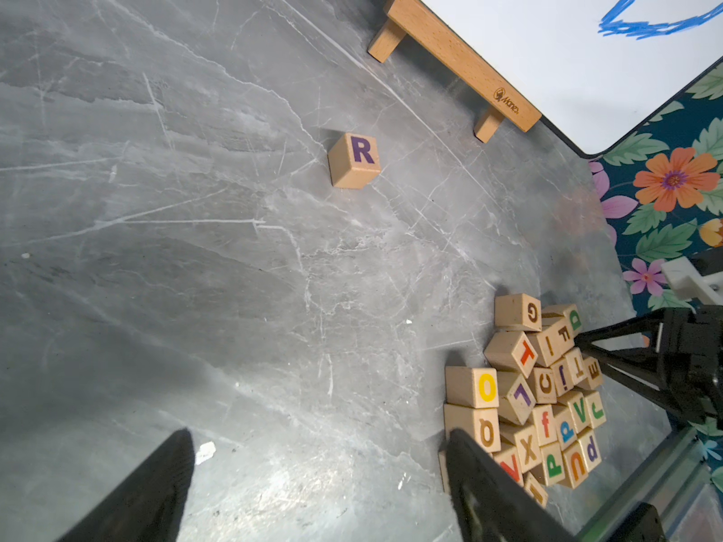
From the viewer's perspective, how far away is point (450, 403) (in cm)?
26.7

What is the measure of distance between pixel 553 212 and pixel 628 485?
0.32 metres

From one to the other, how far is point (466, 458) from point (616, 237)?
2.169 ft

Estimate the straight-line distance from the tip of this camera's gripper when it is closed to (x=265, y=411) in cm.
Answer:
11.1

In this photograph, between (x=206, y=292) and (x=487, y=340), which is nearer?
(x=206, y=292)

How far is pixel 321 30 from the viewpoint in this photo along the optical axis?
28.1 centimetres

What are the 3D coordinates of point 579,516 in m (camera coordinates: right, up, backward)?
(0.222, -0.237, -0.341)

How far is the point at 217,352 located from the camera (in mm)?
178

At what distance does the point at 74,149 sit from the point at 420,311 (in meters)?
0.27

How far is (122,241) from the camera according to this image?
0.527ft

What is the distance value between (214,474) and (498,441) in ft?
0.69

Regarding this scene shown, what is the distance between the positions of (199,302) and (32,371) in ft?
0.27

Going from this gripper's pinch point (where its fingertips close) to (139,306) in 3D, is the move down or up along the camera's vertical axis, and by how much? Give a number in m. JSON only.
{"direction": "up", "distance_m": 0.032}

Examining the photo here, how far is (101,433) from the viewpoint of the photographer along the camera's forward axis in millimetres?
140

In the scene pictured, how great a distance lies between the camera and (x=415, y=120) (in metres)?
0.33

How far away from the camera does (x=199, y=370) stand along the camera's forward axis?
17.0 cm

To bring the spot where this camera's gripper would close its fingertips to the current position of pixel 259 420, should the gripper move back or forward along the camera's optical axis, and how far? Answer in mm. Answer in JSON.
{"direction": "forward", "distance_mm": 90}

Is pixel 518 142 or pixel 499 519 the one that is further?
pixel 518 142

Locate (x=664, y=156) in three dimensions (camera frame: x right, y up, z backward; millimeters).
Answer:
(469, 168, -540)

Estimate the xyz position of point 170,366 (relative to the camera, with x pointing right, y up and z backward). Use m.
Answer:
(-0.111, -0.052, -0.162)

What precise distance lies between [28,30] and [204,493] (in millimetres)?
270

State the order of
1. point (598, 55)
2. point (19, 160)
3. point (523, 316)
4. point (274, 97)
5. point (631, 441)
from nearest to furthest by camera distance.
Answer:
point (19, 160)
point (274, 97)
point (523, 316)
point (598, 55)
point (631, 441)

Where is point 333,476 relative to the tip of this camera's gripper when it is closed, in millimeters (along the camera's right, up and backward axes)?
(-8, -80, -110)

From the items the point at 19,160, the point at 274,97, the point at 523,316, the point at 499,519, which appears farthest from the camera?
the point at 523,316

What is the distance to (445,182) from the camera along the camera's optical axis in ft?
1.10

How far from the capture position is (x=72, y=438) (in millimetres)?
133
